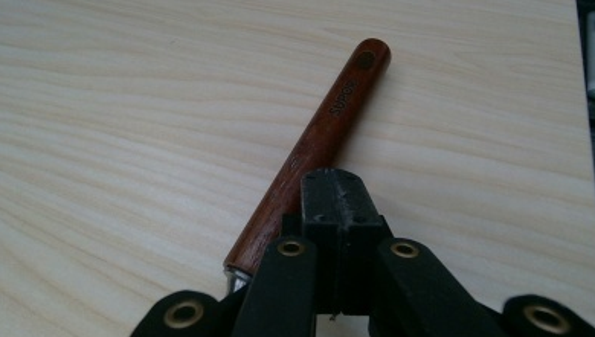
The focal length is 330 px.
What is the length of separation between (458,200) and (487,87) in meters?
0.069

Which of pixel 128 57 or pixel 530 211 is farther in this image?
pixel 128 57

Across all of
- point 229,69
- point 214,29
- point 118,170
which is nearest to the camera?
point 118,170

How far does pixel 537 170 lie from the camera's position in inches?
5.20

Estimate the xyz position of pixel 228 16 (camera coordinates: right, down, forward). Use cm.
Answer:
(-4.3, -9.4, 20.4)

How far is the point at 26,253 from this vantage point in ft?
0.388

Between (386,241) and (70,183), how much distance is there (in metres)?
0.130

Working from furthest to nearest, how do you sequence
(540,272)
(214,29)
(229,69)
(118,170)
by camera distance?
(214,29) → (229,69) → (118,170) → (540,272)

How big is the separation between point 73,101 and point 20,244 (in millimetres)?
77

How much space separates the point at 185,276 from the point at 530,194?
5.13 inches

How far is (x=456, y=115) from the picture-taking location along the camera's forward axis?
0.150 m

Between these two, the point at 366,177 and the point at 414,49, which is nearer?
the point at 366,177

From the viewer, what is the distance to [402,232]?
0.389 ft

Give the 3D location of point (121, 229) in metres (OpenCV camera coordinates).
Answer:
(-0.066, 0.023, 0.123)

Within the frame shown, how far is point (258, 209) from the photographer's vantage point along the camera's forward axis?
9.7 cm

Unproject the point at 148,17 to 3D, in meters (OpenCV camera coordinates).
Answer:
(-0.093, -0.094, 0.206)

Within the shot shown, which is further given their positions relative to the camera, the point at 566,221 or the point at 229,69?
the point at 229,69

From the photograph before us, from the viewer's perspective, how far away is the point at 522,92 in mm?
158

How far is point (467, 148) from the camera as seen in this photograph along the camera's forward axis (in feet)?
0.455

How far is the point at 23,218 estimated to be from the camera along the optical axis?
0.127m

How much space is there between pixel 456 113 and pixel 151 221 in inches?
5.41

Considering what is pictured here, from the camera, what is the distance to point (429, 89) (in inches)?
6.31

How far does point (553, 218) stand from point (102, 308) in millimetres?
159
